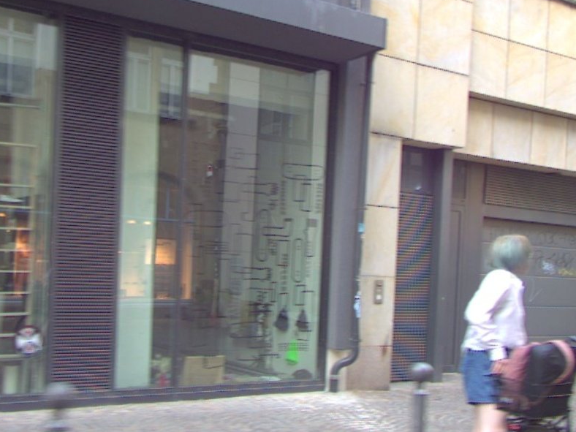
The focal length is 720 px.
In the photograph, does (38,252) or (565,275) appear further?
(565,275)

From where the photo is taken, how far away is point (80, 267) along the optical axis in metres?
6.87

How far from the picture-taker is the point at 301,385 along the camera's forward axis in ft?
28.1

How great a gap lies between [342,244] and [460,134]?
8.61 feet

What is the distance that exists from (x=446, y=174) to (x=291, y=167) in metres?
2.84

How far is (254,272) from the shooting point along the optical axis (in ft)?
32.8

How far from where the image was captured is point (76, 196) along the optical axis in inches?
272

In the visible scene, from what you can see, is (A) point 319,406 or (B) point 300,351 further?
(B) point 300,351

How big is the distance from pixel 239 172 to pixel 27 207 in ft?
13.6

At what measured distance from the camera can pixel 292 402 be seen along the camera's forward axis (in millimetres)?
7644

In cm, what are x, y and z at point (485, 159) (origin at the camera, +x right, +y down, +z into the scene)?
(291, -79, 1184)

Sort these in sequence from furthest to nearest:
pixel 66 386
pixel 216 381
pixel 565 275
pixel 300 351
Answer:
pixel 565 275 → pixel 300 351 → pixel 216 381 → pixel 66 386

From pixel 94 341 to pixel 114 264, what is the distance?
0.94 meters

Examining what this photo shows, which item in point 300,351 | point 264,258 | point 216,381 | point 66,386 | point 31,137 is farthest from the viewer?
point 264,258

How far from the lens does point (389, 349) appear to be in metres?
10.1

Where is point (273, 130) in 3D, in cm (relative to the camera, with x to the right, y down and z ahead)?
(-23, -109, 992)

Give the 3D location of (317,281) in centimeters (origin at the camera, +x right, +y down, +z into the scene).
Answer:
(33, 76, 894)

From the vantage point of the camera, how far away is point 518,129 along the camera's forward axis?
11.7 metres

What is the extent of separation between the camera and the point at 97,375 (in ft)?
22.8

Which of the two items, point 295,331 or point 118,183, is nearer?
point 118,183

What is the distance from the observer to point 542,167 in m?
12.7

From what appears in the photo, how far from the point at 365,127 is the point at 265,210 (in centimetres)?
165

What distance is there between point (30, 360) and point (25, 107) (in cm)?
263
